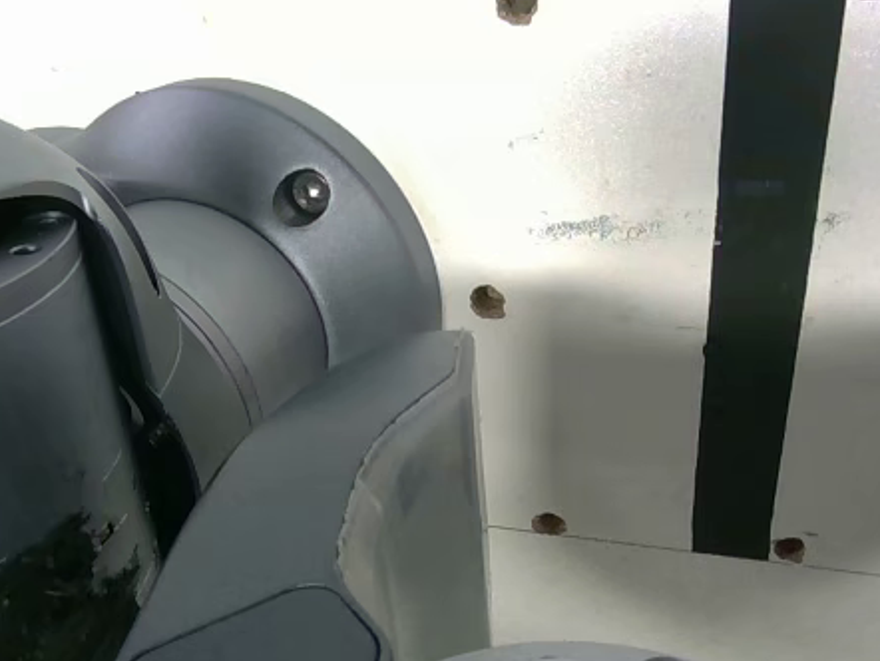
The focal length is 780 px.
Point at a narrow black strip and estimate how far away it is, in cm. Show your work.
Pixel: (763, 233)
Edges: (715, 236), (810, 247)
Apparent span = sqrt((810 - 715)^2 + (247 - 236)^2) = 96 px
Real span ≈ 2.0 cm
Distance from the camera = focal length * real span / apparent span = 780 * 2.0 / 96 = 16.2 cm
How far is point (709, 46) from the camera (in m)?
0.15
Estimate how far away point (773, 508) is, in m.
0.20
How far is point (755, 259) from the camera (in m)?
0.17
